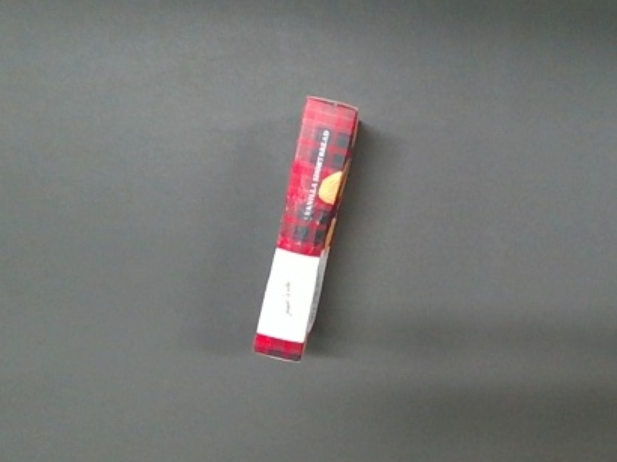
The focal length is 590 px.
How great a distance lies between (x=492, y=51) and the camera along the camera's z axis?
524 mm

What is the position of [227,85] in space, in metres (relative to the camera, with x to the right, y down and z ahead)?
(-0.070, -0.129, 0.545)

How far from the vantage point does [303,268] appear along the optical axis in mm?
471

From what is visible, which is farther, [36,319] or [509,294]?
[36,319]

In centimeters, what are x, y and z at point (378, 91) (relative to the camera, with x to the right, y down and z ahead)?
(6.4, -12.5, 53.5)

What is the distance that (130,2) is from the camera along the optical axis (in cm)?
54.7

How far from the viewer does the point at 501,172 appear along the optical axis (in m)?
0.53

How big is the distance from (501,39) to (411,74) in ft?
0.28

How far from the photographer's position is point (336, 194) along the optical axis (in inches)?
18.89

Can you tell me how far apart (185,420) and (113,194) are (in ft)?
0.75

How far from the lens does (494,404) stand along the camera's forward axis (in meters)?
0.55

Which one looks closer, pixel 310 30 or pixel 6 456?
pixel 310 30

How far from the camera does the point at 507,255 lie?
0.54 meters

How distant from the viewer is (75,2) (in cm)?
55.1

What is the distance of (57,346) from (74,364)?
2.3 centimetres

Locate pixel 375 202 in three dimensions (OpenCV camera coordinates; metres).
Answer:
(0.063, -0.026, 0.545)

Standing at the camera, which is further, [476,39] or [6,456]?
[6,456]

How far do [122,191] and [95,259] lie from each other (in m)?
0.07

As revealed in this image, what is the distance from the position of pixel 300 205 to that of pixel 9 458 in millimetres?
407

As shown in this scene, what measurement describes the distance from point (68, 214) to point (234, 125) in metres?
0.18

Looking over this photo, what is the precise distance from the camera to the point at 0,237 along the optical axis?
574 mm
